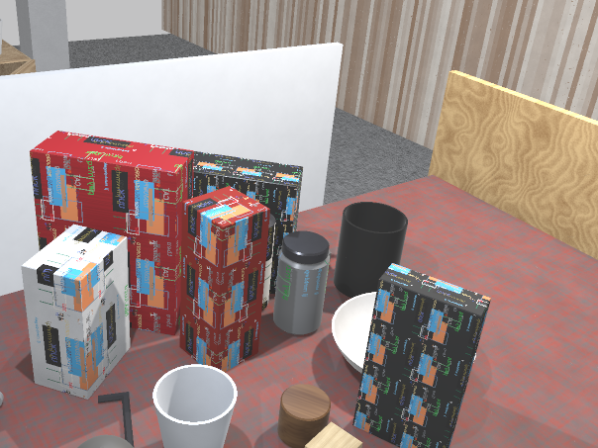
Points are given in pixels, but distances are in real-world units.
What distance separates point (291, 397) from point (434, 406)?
0.143 m

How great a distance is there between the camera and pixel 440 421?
654mm

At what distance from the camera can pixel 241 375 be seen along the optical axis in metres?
0.764

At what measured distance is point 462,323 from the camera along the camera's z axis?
0.597m

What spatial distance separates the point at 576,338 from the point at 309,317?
36.5cm

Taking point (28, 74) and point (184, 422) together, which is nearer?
point (184, 422)

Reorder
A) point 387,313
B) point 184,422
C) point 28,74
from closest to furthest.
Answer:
1. point 184,422
2. point 387,313
3. point 28,74

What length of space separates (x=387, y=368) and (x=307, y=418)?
3.69 inches

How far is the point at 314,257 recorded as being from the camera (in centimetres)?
77.9

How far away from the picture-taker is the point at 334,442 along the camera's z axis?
623 millimetres

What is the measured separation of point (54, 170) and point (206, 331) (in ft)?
0.811

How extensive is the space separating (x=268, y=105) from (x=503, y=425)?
0.877m

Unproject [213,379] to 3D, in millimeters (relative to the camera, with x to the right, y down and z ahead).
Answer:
(-85, 155, 660)

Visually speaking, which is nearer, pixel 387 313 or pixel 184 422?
pixel 184 422

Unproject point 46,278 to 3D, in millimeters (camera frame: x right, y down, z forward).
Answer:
(-249, 54, 643)

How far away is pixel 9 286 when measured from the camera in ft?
4.013

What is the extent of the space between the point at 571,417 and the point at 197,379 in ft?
1.398

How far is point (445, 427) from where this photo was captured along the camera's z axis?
65.4cm

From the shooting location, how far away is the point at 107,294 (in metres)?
0.696

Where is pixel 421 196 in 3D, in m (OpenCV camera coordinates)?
(0.228, -0.052, 1.225)

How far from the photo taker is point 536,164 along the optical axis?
3.694 feet

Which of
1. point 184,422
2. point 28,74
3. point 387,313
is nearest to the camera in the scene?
point 184,422
